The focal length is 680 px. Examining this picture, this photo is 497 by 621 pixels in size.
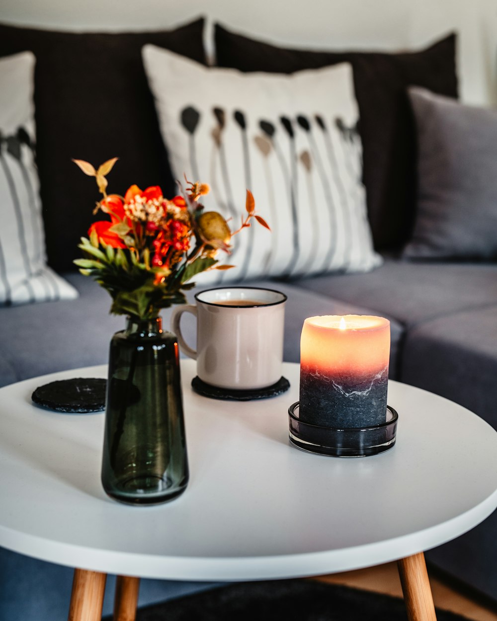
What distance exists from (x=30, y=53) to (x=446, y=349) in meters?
1.06

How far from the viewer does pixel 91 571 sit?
60 cm

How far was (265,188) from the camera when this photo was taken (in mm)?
1578

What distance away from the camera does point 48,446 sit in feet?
2.20

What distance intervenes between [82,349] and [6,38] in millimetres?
810

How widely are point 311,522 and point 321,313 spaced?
0.85 meters

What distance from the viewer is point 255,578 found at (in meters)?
0.48

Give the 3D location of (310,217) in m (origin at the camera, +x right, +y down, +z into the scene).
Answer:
(0.15, -0.22, 1.64)

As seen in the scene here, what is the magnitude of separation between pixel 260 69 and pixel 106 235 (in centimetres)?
139

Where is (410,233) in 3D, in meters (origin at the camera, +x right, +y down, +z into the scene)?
(0.49, -0.23, 2.04)

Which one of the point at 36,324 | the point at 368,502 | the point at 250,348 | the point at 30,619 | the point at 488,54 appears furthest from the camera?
the point at 488,54

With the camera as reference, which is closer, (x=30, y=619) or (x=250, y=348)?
(x=250, y=348)

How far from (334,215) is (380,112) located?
487 mm

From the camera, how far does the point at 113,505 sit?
55 cm

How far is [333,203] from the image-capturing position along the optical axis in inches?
66.3

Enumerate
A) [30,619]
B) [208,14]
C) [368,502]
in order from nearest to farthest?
[368,502] → [30,619] → [208,14]

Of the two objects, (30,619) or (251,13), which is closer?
(30,619)

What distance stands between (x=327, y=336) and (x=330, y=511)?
6.5 inches

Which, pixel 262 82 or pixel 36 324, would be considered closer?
pixel 36 324

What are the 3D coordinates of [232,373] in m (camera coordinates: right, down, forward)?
(-0.02, 0.07, 0.79)

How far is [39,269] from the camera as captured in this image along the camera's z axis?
1.41 meters

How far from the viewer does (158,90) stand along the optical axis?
155 centimetres

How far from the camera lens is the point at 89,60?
1600 millimetres
